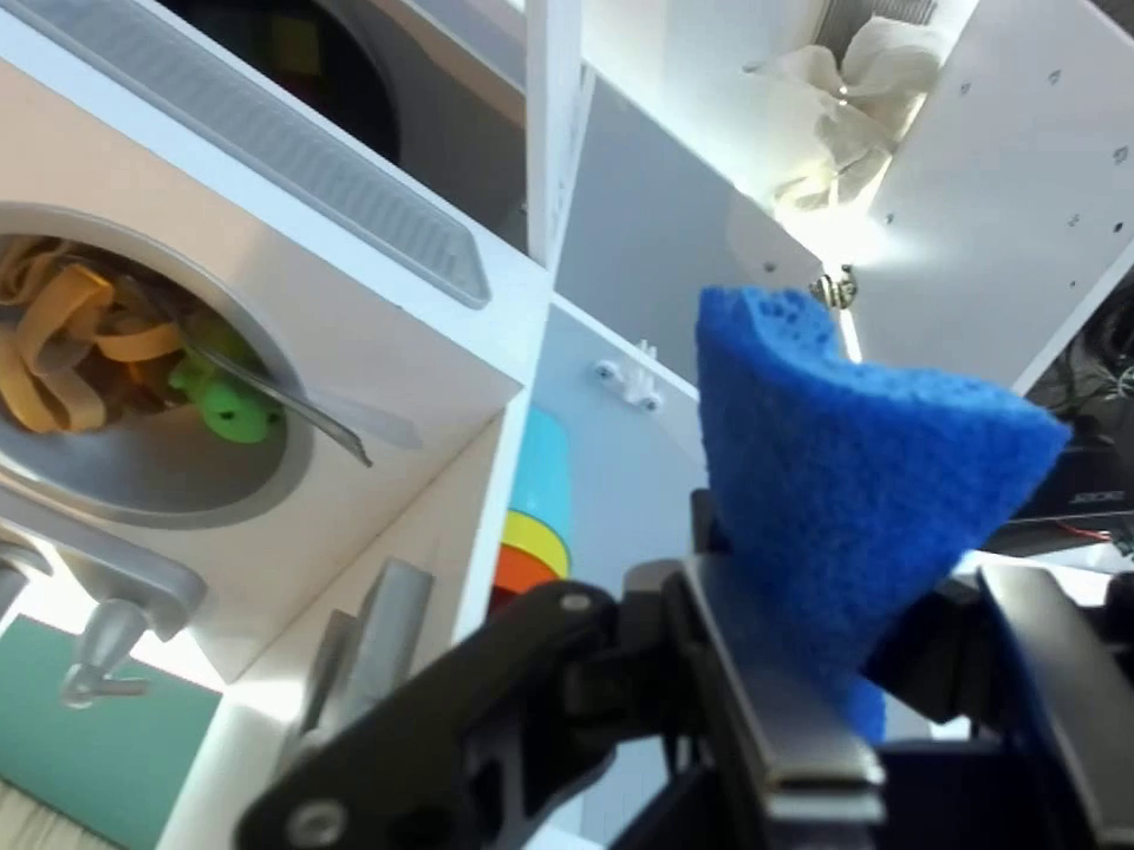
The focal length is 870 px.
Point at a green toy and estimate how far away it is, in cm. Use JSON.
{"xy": [242, 414], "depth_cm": 34.6}
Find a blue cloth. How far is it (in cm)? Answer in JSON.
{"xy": [878, 462], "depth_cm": 12.0}
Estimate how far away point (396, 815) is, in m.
0.09
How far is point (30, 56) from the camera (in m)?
0.27
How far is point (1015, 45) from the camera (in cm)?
53.2
